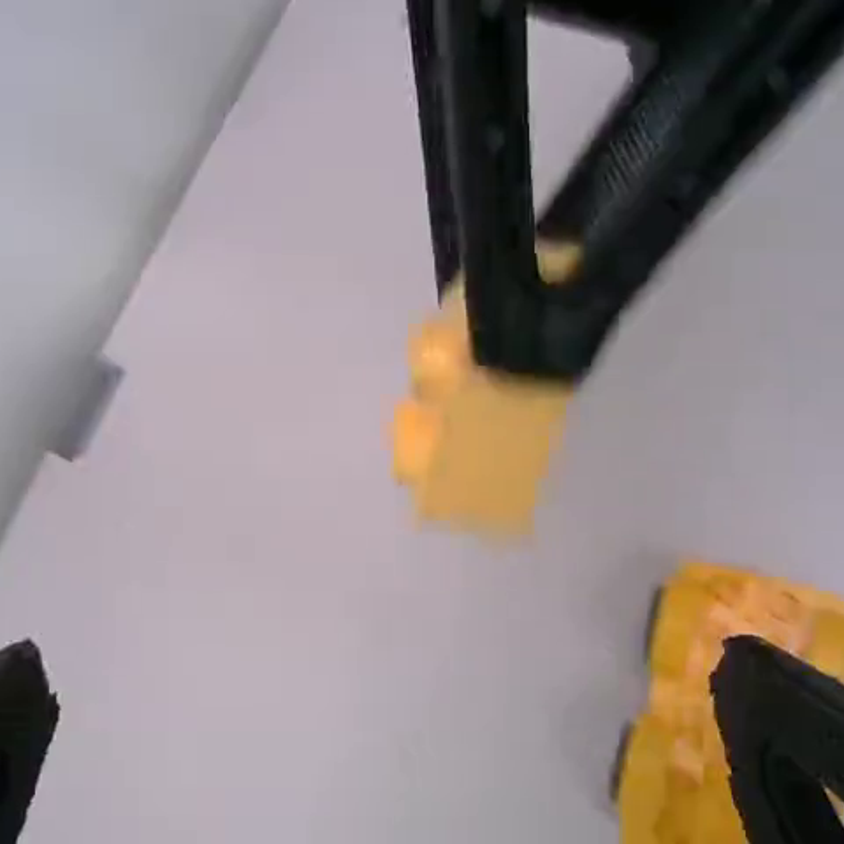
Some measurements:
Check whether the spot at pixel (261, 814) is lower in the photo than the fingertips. yes
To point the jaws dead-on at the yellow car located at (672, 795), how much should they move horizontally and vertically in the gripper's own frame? 0.089 meters to the right and 0.120 meters down
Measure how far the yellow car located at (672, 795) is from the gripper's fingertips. 0.163 meters
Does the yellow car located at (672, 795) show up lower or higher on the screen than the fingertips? lower
